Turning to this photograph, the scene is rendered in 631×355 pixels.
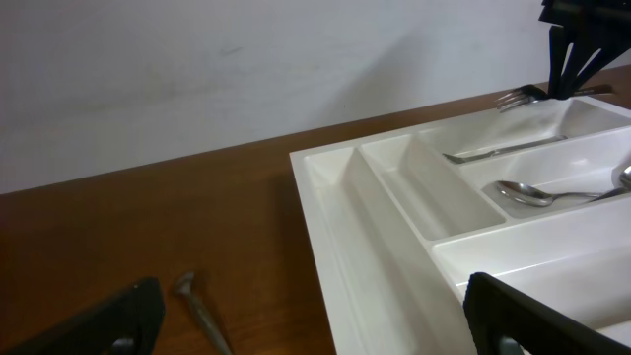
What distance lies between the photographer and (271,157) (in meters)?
0.549

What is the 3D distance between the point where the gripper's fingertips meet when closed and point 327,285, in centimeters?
16.0

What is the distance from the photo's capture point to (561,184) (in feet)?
1.239

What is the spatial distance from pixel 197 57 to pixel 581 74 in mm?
530

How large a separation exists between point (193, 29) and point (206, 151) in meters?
0.212

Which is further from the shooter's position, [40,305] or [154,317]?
[40,305]

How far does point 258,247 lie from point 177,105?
0.333 m

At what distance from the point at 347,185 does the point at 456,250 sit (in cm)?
19.3

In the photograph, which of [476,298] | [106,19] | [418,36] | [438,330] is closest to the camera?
[476,298]

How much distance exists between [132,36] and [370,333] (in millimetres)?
538

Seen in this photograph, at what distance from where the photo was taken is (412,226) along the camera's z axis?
0.957ft

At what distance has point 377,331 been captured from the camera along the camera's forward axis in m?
0.261

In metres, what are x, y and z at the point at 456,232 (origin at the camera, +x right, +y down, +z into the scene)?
(0.149, 0.057, 0.340)

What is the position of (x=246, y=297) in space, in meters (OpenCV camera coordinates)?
(-0.067, 0.115, 0.309)

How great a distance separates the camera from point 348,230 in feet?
1.205

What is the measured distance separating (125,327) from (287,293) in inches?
9.51

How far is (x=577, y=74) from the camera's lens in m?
0.351

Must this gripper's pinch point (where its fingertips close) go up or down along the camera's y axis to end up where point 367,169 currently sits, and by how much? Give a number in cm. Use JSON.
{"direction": "up", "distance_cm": 4.6}

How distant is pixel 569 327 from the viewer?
61 mm

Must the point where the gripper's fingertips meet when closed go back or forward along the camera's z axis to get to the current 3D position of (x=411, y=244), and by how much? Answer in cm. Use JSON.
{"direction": "forward", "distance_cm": 19.1}

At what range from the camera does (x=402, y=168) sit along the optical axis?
1.484ft

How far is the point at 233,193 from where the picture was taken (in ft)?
1.539

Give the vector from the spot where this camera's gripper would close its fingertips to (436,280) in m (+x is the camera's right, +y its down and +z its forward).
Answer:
(0.094, 0.046, 0.152)

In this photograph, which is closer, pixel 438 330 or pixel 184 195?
pixel 438 330

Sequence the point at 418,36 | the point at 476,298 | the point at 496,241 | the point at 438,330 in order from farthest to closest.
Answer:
the point at 418,36
the point at 496,241
the point at 438,330
the point at 476,298

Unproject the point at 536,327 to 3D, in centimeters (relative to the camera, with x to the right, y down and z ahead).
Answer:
(4.6, 3.1, 6.6)

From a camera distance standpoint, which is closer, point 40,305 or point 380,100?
point 40,305
